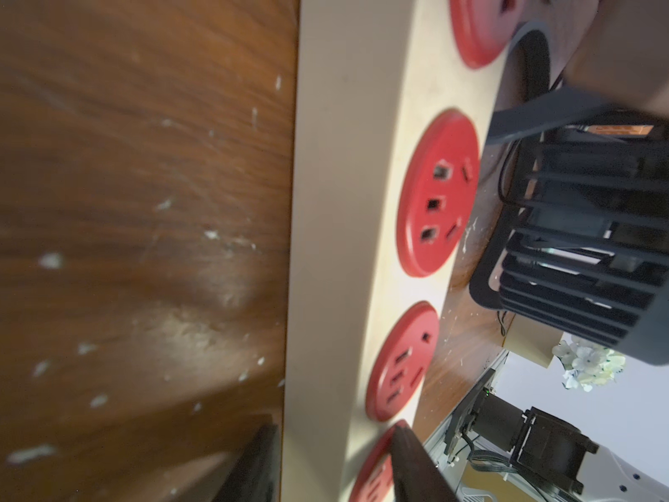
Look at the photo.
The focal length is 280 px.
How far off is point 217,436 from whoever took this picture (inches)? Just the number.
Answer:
3.0
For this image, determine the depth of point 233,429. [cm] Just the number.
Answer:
8.0
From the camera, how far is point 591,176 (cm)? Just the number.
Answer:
10.6
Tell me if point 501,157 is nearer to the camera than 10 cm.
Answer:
no
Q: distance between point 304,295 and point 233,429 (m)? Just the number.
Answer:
0.044
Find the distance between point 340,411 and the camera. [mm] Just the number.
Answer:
72
